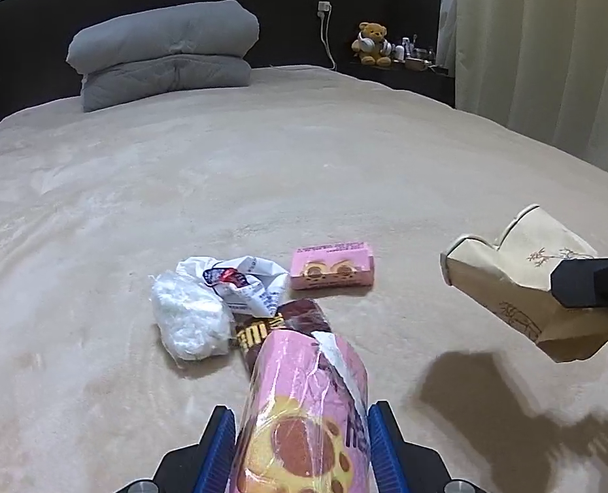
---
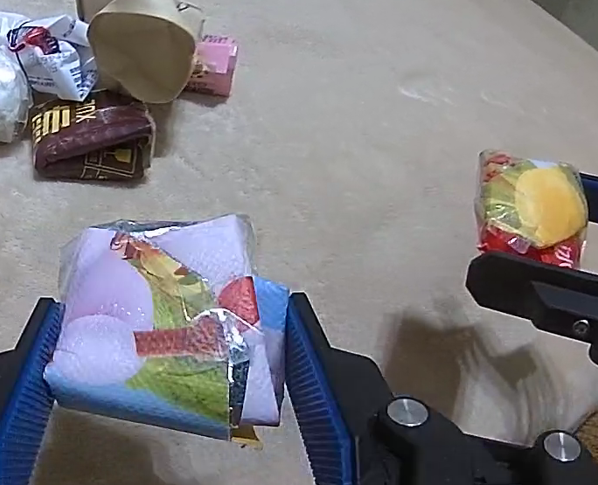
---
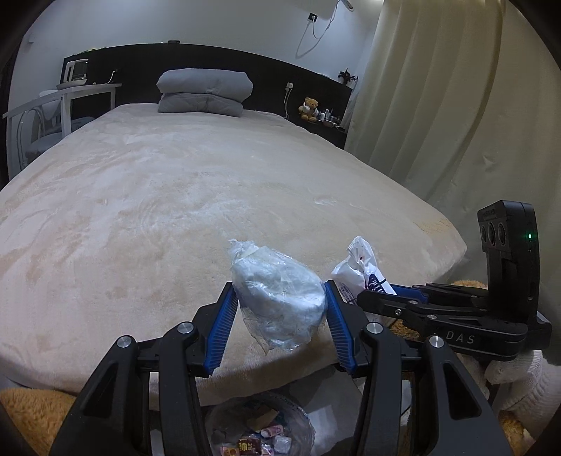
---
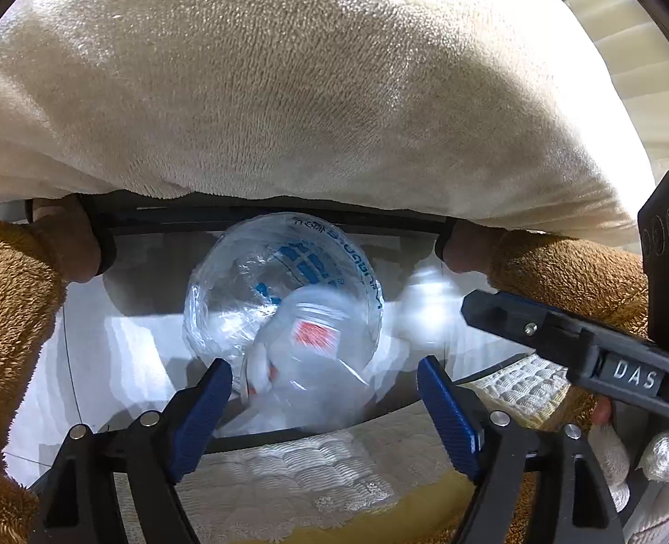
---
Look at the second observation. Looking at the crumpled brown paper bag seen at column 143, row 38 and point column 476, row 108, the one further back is point column 476, row 108.
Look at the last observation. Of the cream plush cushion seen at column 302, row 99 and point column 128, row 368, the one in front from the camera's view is the cream plush cushion seen at column 302, row 99.
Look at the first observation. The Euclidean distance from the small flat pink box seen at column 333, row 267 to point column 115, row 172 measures 39.5 cm.
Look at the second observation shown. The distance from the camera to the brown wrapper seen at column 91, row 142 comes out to 21.1 cm.
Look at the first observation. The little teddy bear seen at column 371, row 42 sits 192.0 cm from the camera.
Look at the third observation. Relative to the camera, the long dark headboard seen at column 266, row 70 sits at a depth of 159.3 cm.
